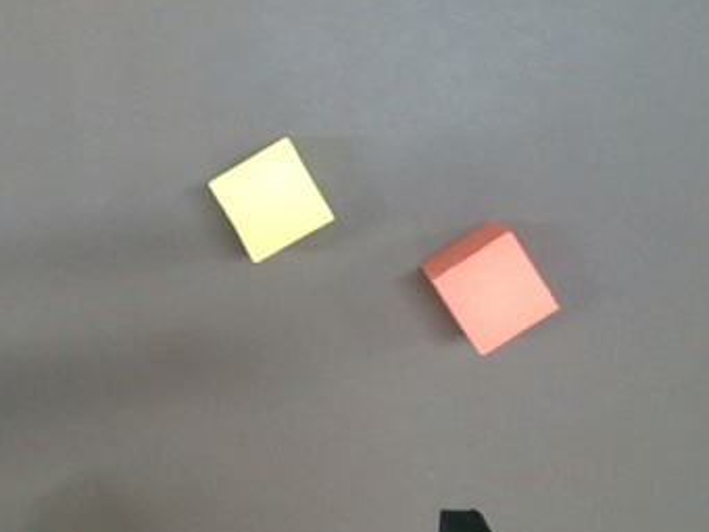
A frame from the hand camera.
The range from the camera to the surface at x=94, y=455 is 60.7 centimeters.
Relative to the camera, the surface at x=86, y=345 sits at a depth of 59.2 centimeters.
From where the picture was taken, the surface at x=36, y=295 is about 58.3 centimeters away.
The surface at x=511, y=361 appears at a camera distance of 62.1 centimeters.
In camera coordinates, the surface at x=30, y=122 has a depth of 56.3 centimeters.
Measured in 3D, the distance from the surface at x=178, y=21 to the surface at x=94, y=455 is 33.3 centimeters.
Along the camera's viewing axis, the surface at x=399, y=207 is 59.5 centimeters out.
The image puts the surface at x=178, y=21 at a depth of 56.1 centimeters.
